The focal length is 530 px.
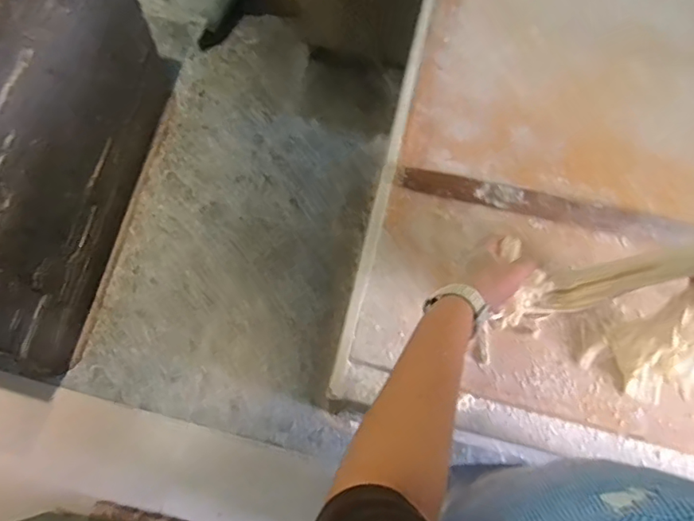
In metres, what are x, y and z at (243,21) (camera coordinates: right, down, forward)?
(-0.343, -0.770, 1.750)

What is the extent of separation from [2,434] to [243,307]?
705 mm

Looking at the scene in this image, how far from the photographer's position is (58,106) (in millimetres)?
1108

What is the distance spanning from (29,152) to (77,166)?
189 millimetres

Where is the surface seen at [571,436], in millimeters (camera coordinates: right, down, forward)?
(291, 232, 709)

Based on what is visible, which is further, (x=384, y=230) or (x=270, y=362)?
(x=270, y=362)

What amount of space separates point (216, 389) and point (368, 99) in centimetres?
100.0

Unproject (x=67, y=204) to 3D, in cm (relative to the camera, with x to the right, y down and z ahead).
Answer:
(-66.3, -13.0, 122.4)

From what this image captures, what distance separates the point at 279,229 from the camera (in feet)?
5.14

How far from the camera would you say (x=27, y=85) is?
99.6 cm

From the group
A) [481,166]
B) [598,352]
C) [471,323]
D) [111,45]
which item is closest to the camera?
[471,323]

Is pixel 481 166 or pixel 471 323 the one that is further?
pixel 481 166

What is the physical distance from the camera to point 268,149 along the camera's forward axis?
1.64m

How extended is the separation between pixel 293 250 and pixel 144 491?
2.492 feet

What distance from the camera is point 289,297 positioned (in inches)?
58.72

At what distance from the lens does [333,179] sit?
1.63 meters

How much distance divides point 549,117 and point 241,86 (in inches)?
44.35

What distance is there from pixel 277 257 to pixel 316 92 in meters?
0.63

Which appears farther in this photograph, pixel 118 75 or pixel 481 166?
pixel 118 75

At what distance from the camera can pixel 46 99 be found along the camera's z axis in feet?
3.50

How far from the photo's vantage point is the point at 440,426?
45.0 cm

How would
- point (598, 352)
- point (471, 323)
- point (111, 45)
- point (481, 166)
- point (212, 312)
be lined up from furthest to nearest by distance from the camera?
1. point (212, 312)
2. point (111, 45)
3. point (481, 166)
4. point (598, 352)
5. point (471, 323)

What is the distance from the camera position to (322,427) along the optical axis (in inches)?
53.66
